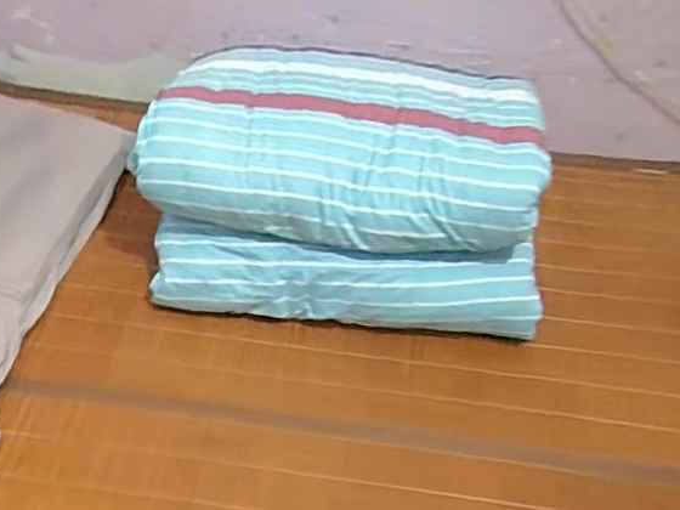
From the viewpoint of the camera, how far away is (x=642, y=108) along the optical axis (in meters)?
1.507

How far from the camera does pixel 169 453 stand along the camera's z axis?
1043 millimetres

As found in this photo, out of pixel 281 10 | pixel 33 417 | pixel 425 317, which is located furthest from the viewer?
pixel 281 10

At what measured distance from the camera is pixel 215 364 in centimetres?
115.2

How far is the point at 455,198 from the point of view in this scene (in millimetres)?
1042

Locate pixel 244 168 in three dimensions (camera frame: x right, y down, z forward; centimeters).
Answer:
(-14.1, -12.8, 103.5)

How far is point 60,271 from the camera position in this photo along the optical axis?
1211 millimetres

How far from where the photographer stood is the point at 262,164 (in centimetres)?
103.7

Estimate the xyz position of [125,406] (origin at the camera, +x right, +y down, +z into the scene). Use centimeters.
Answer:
(-33.5, 23.7, 108.4)

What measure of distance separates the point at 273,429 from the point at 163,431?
0.170m

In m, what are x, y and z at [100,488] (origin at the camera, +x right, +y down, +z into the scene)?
(-0.339, 0.331, 0.979)

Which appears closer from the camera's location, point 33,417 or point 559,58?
point 33,417

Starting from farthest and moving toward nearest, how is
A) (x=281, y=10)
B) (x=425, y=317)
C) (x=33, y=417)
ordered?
(x=281, y=10) → (x=425, y=317) → (x=33, y=417)

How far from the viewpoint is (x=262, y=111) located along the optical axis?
1.116 m

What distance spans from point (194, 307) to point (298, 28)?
2.082 ft

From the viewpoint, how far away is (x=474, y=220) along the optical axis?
1.050 m

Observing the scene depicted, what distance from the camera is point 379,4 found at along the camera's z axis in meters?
1.421

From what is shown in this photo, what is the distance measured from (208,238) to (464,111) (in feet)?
1.510

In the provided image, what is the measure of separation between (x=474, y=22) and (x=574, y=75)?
0.250m

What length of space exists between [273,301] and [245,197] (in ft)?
0.634

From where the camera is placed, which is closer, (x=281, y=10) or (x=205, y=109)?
(x=205, y=109)

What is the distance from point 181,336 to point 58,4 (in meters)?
0.803
